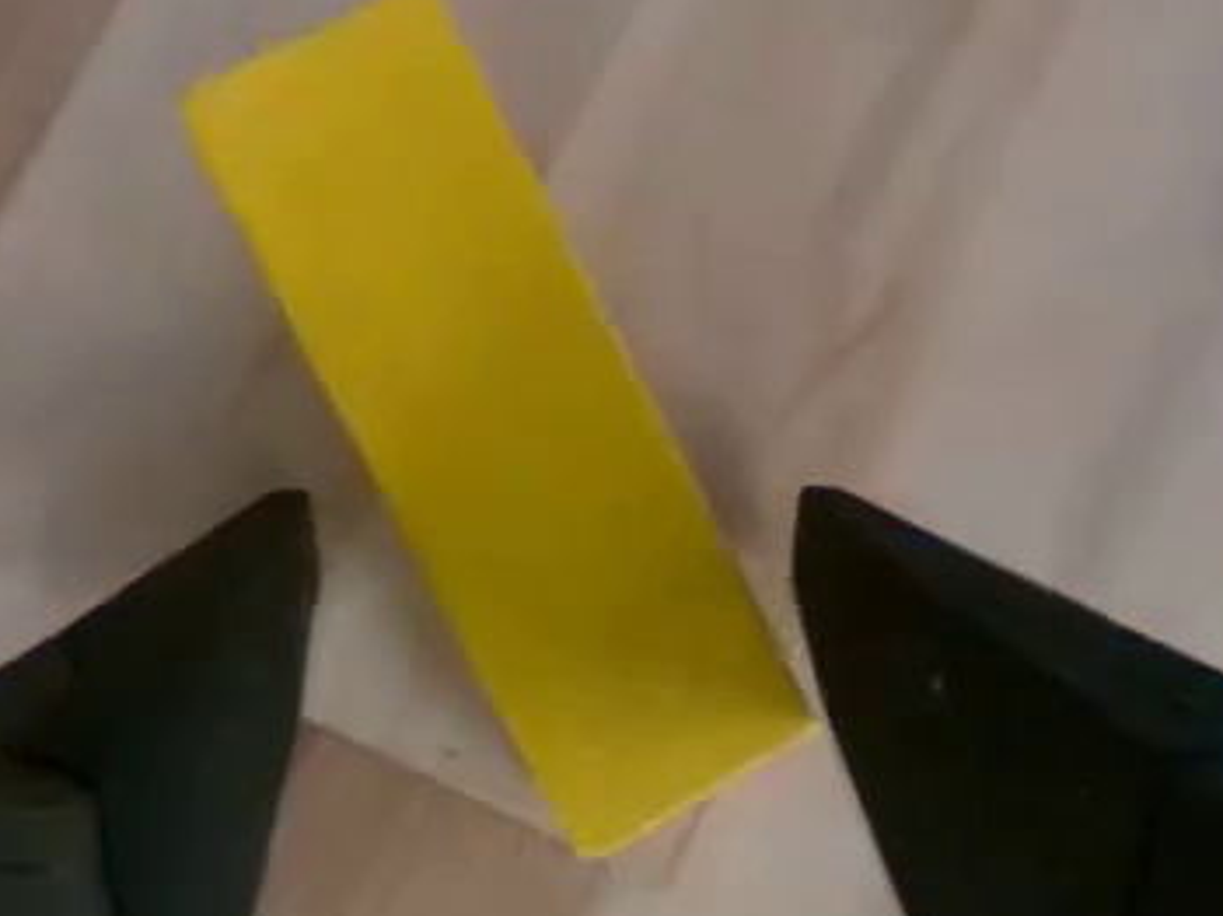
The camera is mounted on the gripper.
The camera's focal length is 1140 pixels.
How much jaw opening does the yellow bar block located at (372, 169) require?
Approximately 2.3 centimetres.
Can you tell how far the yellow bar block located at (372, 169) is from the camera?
Approximately 9.4 centimetres.
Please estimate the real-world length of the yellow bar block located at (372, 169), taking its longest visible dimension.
Approximately 7.3 centimetres.
